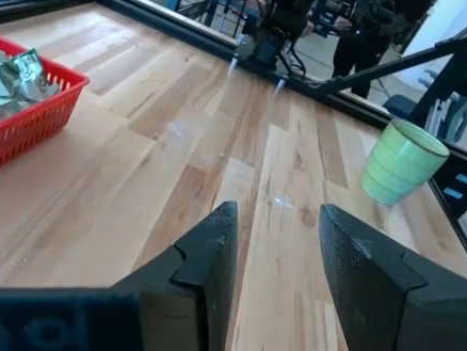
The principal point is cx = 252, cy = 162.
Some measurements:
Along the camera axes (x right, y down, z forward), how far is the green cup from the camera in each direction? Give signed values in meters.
0.207, -0.010, 0.451
